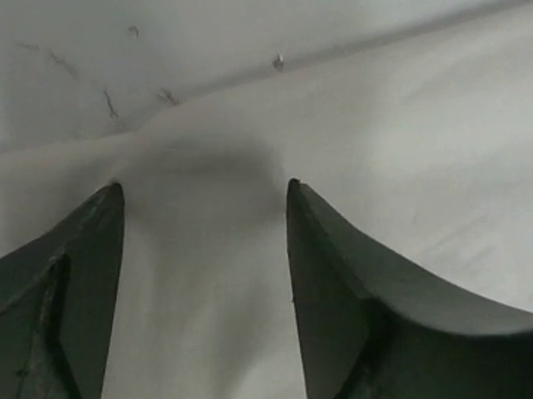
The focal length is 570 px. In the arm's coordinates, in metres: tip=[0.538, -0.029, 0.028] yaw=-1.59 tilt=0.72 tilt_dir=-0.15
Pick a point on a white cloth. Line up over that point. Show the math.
White cloth: at (494, 146)
Spot straight below the gripper: (200, 190)
Error right in the image ≈ 0.087 m
Error up in the image ≈ 0.009 m
Image right, in the arm's axes = (cos(yaw), sin(yaw)) = (cos(-1.59), sin(-1.59)) = (-0.019, -1.000)
Image up, in the arm's axes = (-sin(yaw), cos(yaw)) = (1.000, -0.019)
Move = error right × image right + error up × image up = 0.087 × (-0.019, -1.000) + 0.009 × (1.000, -0.019) = (0.007, -0.087) m
Target = tip + move = (0.538, -0.029) + (0.007, -0.087) = (0.545, -0.116) m
Distance to move = √(0.007² + (-0.087)²) = 0.087 m
Lined up before moving (within 0.02 m)? 0.087 ≥ 0.02, so no
